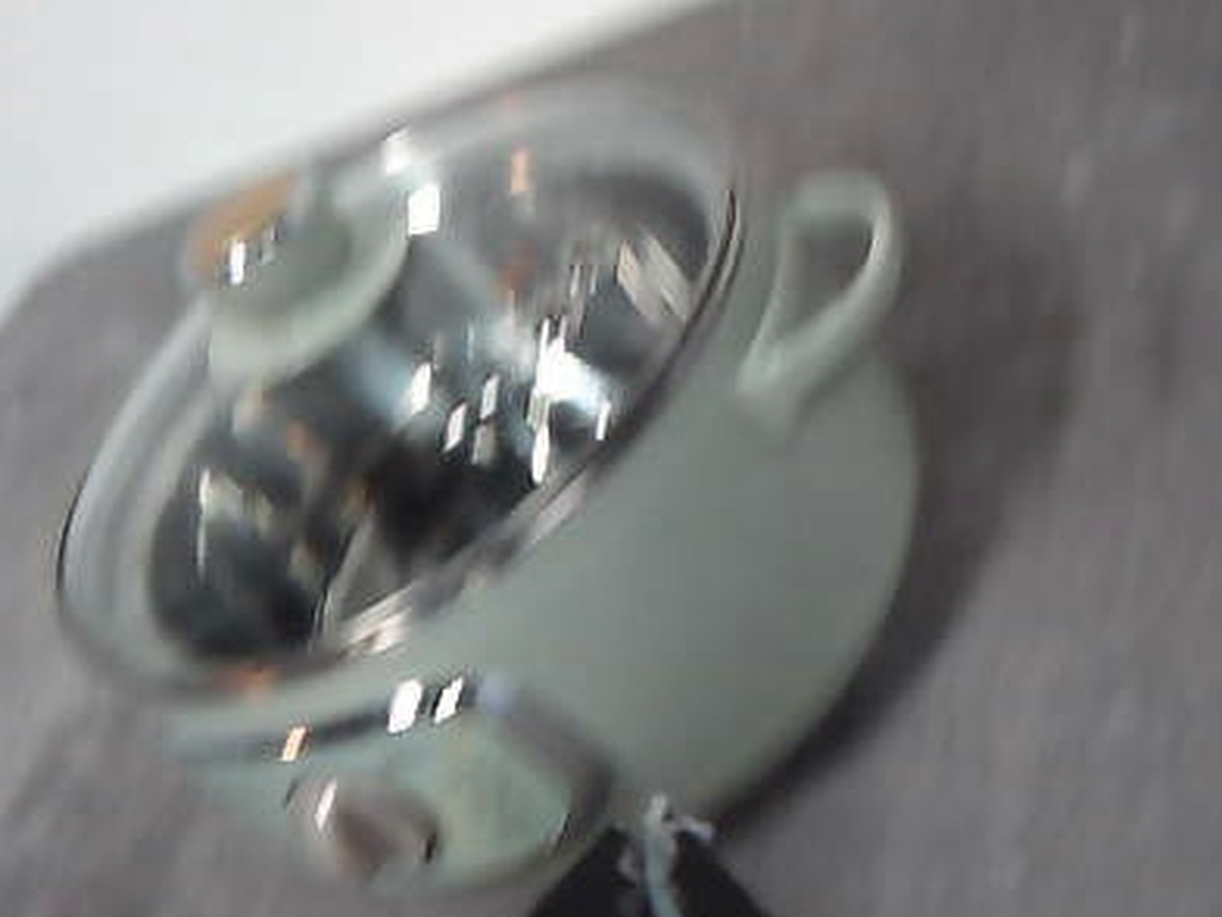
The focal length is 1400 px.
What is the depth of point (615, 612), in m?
0.343
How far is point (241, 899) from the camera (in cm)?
51.4
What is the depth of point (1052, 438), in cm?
43.9
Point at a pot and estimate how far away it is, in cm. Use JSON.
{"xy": [319, 572], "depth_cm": 50.5}
